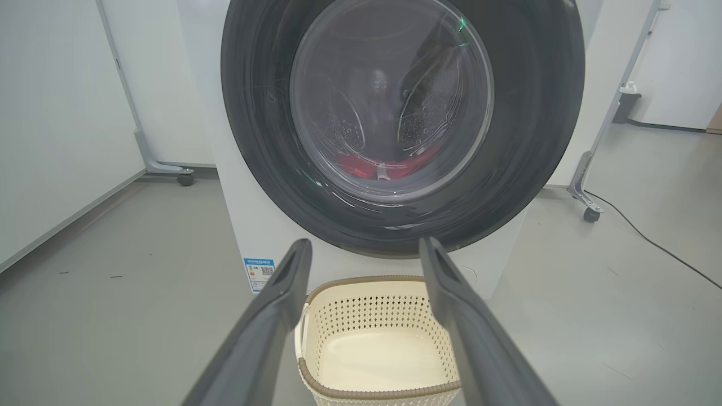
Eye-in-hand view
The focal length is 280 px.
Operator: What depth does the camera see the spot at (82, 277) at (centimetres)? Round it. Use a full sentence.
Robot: Looking through the camera, the spot at (82, 277) is about 66 cm away.
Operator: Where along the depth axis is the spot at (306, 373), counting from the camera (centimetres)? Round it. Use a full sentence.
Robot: Relative to the camera, the spot at (306, 373) sits at a depth of 35 cm.
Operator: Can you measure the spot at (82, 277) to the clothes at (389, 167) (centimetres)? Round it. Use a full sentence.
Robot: Going straight from the spot at (82, 277) to the clothes at (389, 167) covers 81 cm.
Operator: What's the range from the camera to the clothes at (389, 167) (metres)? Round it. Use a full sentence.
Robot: From where the picture was taken, the clothes at (389, 167) is about 0.50 m away.
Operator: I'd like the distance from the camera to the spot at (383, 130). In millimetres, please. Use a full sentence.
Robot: The depth of the spot at (383, 130) is 478 mm.
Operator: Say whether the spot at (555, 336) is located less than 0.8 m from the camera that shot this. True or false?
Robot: true
